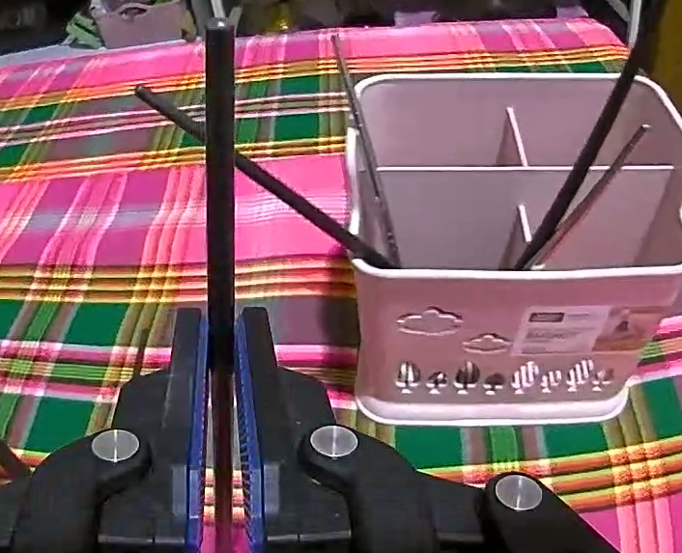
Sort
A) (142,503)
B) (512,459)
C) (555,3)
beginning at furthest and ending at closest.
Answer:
(555,3), (512,459), (142,503)

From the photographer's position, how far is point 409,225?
263 mm

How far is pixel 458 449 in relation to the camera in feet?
0.947

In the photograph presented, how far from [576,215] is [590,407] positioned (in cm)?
13.7

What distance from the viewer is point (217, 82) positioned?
0.297 feet

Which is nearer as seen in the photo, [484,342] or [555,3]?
[484,342]

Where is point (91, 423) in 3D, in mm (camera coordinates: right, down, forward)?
(-136, 87, 308)

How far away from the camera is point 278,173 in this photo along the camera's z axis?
0.441 metres

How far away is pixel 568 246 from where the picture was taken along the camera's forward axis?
26.7 centimetres

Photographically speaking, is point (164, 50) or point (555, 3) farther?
point (555, 3)

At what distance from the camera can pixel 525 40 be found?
57.4 centimetres

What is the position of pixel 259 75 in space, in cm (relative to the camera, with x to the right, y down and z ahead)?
(-7.7, -19.6, 55.5)

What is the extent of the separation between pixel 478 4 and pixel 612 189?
4.085ft

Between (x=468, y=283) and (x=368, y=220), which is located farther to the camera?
(x=368, y=220)

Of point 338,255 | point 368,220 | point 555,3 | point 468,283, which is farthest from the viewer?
point 555,3

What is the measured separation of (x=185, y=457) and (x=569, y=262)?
0.236 metres

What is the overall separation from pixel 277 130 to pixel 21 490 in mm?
437

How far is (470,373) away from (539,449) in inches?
2.36

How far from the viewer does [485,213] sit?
0.847 ft

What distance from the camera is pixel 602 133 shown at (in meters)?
0.170

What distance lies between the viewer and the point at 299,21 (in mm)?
1577

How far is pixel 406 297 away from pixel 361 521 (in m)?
0.164

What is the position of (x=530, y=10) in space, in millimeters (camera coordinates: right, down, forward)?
(483, -607, 1278)
